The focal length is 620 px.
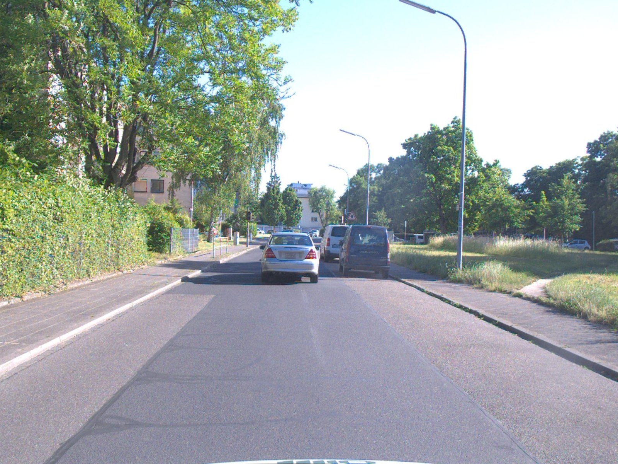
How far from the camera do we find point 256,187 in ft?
178

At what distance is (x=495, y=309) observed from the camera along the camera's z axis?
1309 cm

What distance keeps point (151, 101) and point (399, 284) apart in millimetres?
10007

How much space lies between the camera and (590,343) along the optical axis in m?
9.25

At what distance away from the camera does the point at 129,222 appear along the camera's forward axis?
1977 centimetres

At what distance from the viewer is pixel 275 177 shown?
51.5 metres

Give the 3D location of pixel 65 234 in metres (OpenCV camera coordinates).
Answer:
(-5.62, 0.05, 14.29)

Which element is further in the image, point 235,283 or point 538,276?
point 538,276

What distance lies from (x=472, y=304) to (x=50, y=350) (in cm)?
926

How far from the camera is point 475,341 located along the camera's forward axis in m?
9.24

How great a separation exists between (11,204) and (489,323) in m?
9.00

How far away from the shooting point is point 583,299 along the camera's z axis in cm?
1264

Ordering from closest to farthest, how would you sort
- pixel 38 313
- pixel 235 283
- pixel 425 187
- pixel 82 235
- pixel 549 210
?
pixel 38 313
pixel 82 235
pixel 235 283
pixel 549 210
pixel 425 187

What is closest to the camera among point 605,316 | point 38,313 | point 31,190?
point 38,313

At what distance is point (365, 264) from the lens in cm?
2163

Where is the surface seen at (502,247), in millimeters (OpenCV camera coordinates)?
(12582, 978, 40914)

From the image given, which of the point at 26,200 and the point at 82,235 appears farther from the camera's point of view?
the point at 82,235

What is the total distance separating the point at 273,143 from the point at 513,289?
34480 millimetres

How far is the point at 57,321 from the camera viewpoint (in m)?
9.61

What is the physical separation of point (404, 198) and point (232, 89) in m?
47.7

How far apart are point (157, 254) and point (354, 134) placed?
80.4 feet

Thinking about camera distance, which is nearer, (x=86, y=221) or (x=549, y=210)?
(x=86, y=221)

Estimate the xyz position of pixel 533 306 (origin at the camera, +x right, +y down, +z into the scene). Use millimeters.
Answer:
(4800, 1519, 13453)
